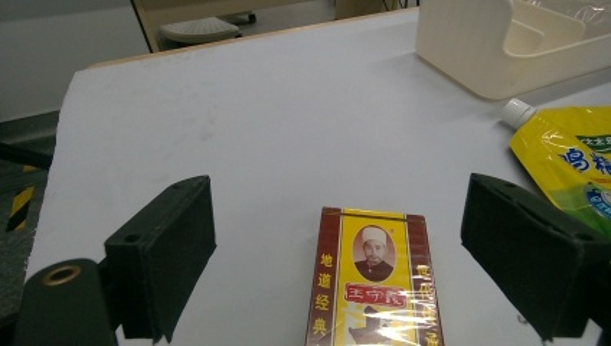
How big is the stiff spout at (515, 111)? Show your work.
Actual span ~ 2.1 cm
Edge pixels: (506, 102), (525, 121)
Apparent span = sqrt((525 - 506)**2 + (121 - 102)**2) = 27 px
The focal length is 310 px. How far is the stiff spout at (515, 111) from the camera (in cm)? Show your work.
Distance = focal length * actual span / apparent span = 310 * 2.1 / 27 = 24.1 cm
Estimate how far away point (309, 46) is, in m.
0.39
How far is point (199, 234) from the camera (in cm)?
8.6
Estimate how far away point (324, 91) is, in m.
0.32
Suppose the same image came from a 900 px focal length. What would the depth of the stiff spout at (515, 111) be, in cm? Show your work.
Distance = focal length * actual span / apparent span = 900 * 2.1 / 27 = 70.0 cm
